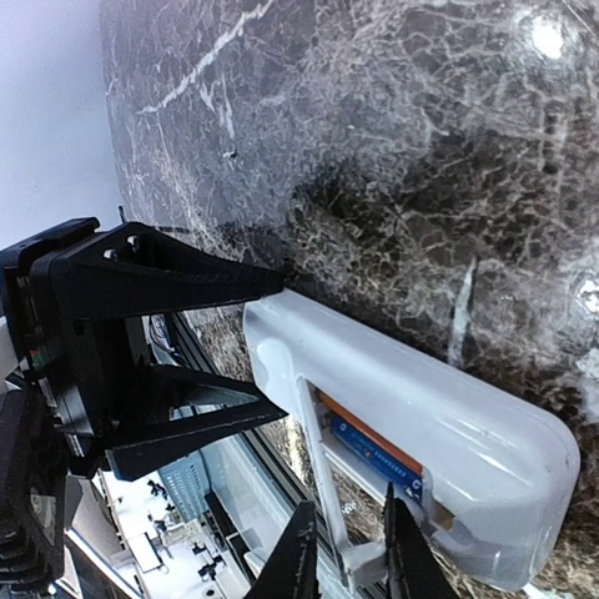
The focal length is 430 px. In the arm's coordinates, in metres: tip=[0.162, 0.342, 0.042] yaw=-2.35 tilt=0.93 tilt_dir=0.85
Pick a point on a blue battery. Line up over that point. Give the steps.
Blue battery: at (358, 443)
Where the gripper would land: (388, 493)
Gap right in the image ≈ -0.015 m
Gap up in the image ≈ 0.005 m
Image right, in the arm's axes = (cos(yaw), sin(yaw)) = (cos(-2.35), sin(-2.35)) = (-0.703, -0.711)
Image up, in the arm's axes = (-sin(yaw), cos(yaw)) = (0.711, -0.703)
Move = gap right × image right + gap up × image up = -0.015 × (-0.703, -0.711) + 0.005 × (0.711, -0.703) = (0.014, 0.007) m
New position = tip + move = (0.162, 0.342) + (0.014, 0.007) = (0.176, 0.349) m
Length of the move = √(0.014² + 0.007²) = 0.016 m
Lined up before moving (within 0.02 m)? 0.016 < 0.02, so yes
